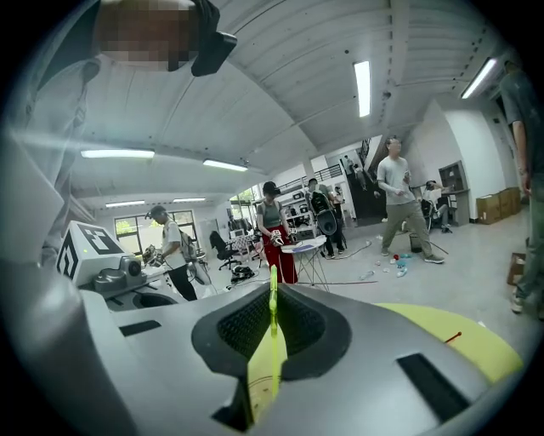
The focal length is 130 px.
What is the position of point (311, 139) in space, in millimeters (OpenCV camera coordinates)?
(1049, -2213, 3171)

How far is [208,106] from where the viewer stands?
4.987 feet

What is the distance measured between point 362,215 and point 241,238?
17.459ft

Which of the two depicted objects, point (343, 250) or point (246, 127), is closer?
point (246, 127)

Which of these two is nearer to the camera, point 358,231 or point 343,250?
point 343,250

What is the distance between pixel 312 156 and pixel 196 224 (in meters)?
5.66

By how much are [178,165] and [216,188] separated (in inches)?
86.53

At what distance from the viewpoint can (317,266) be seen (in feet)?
8.08

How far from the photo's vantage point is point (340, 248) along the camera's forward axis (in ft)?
9.15

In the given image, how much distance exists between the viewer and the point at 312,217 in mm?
3611

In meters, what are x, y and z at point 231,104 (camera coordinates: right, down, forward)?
(-0.680, -1.850, 1.618)

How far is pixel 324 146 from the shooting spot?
11.571 ft

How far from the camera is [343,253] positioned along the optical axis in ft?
8.91

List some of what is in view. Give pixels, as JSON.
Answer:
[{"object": "thin green stick", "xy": [273, 318]}]

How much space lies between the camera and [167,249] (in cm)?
134.4

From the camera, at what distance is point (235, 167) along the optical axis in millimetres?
3028

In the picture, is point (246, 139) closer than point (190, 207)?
Yes

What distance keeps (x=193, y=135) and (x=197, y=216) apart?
4.43m
